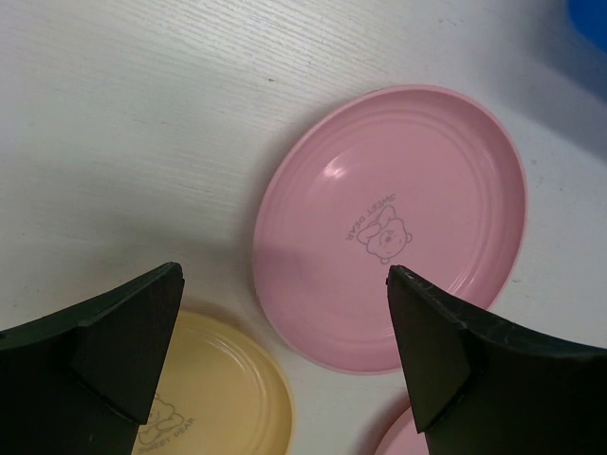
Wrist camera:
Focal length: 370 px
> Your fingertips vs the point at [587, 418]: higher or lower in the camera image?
higher
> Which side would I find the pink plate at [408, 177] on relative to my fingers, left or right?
right
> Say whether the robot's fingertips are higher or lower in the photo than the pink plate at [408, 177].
lower
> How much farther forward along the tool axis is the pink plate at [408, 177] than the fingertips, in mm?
~109 millimetres
